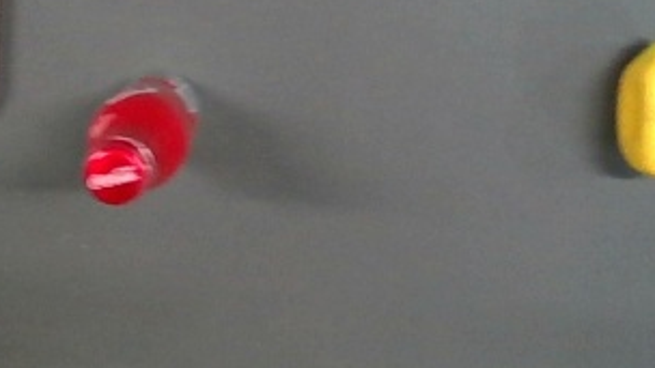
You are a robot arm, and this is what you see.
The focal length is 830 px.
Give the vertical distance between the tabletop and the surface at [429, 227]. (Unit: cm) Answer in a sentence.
Its height is 0.0 centimeters.
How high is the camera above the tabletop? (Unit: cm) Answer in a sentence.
The camera is at 53.5 centimeters.
